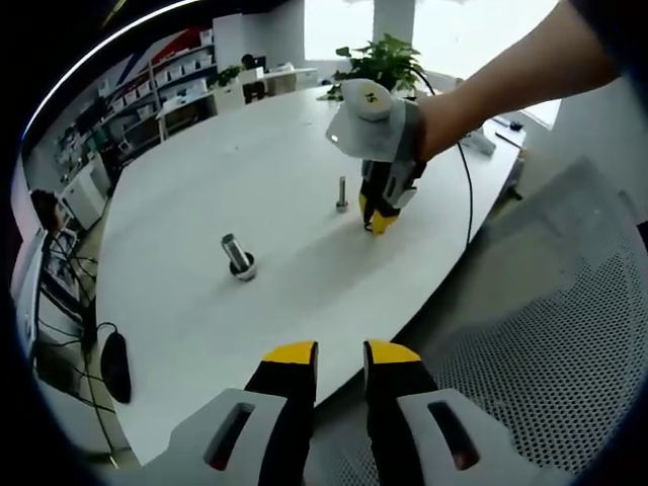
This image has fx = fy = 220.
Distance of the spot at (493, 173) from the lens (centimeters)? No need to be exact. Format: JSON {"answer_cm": 46}
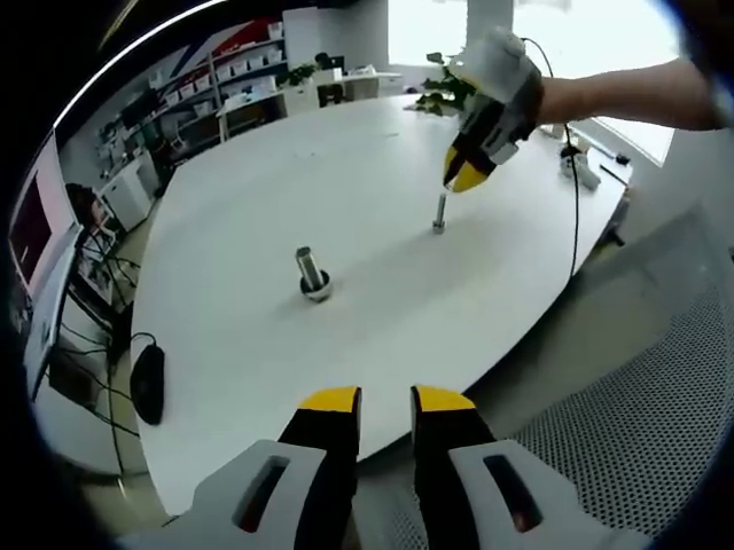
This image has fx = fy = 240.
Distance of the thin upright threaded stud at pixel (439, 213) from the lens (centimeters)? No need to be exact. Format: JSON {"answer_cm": 33}
